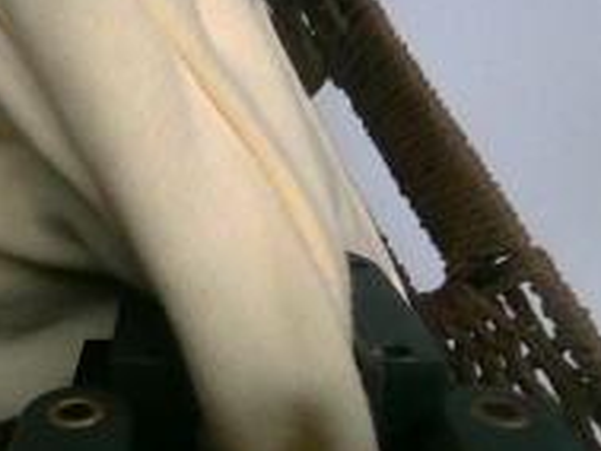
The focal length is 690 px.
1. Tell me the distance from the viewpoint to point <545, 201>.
Point <545, 201> sits about 37.9 centimeters away.
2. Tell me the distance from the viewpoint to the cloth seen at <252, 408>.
The cloth seen at <252, 408> sits about 7.5 centimeters away.
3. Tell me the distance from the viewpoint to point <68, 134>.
Point <68, 134> sits about 7.9 centimeters away.
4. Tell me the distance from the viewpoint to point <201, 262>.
Point <201, 262> sits about 7.6 centimeters away.
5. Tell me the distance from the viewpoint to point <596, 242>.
Point <596, 242> sits about 38.2 centimeters away.
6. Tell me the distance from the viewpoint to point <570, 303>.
Point <570, 303> sits about 19.6 centimeters away.
